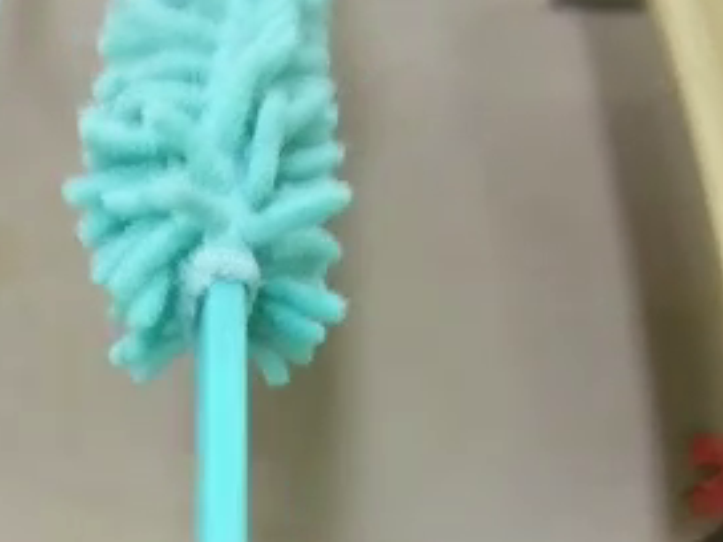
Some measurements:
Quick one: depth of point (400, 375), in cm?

50.3 cm

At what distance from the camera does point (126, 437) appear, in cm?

50.6 cm

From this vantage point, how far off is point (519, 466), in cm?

47.2 cm

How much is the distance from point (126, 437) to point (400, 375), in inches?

5.9 in

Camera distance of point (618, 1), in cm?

61.0 cm

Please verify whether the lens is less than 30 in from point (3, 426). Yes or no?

yes

